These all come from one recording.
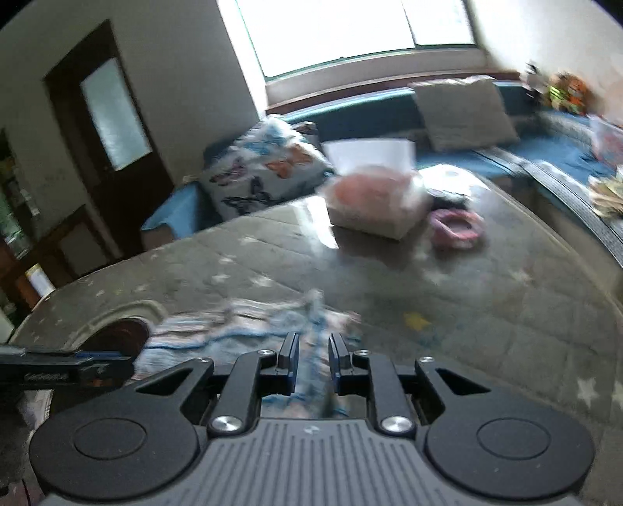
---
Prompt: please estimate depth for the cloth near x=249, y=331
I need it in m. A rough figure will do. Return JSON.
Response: {"estimate_m": 0.24}

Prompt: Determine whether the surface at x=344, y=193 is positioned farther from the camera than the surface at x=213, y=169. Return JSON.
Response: {"estimate": false}

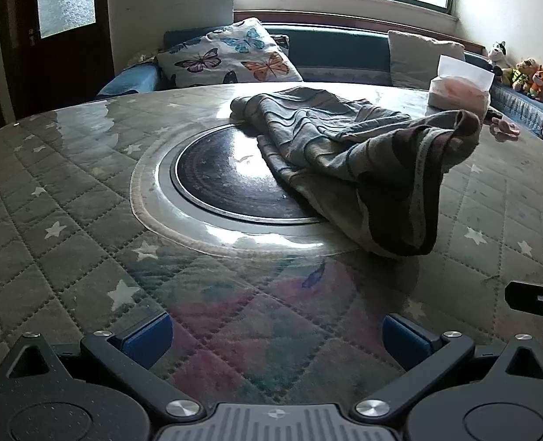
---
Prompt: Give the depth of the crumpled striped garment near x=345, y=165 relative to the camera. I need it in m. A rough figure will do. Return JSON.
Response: {"estimate_m": 0.26}

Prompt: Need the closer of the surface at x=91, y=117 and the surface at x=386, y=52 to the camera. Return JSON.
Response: {"estimate": "surface at x=91, y=117"}

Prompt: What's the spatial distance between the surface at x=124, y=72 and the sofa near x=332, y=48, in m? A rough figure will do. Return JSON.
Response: {"estimate_m": 1.20}

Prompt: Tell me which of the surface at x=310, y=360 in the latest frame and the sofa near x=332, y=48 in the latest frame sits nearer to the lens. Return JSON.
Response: {"estimate": "surface at x=310, y=360 in the latest frame"}

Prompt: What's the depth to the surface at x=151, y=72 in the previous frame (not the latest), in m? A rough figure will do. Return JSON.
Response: {"estimate_m": 1.42}

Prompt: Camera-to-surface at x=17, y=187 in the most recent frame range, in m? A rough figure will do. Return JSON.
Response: {"estimate_m": 0.33}

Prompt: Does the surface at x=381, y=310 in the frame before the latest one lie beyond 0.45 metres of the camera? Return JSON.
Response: {"estimate": false}

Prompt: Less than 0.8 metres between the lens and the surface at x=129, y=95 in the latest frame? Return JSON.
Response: {"estimate": true}

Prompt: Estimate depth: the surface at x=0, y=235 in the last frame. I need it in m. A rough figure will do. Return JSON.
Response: {"estimate_m": 0.25}

